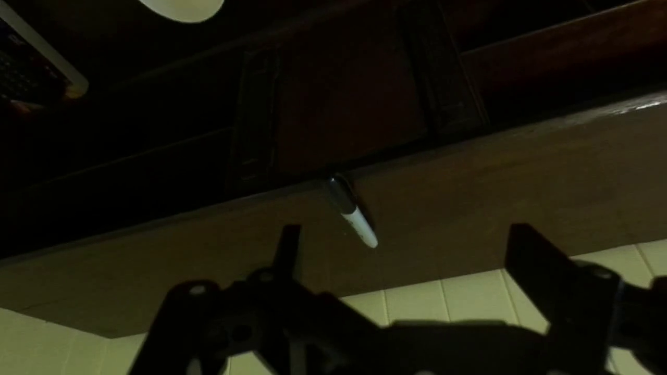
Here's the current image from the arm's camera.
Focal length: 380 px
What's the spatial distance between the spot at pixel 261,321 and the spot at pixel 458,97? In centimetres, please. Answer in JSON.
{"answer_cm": 28.5}

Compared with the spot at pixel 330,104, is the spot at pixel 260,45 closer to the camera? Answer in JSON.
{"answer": false}

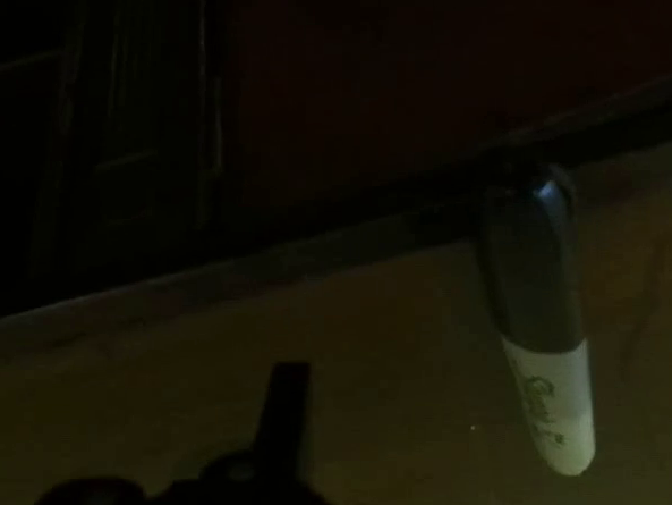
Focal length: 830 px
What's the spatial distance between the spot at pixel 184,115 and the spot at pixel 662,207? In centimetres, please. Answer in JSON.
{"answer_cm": 12.7}

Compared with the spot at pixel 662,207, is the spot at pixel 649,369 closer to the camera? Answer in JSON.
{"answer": false}

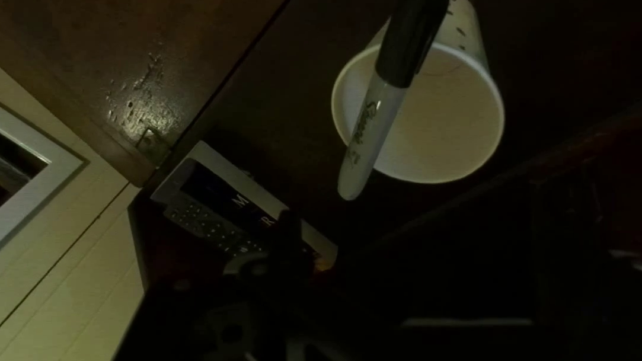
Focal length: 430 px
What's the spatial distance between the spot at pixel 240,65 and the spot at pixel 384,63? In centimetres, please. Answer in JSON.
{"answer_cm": 21.2}

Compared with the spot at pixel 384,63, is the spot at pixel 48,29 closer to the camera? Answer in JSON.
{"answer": false}

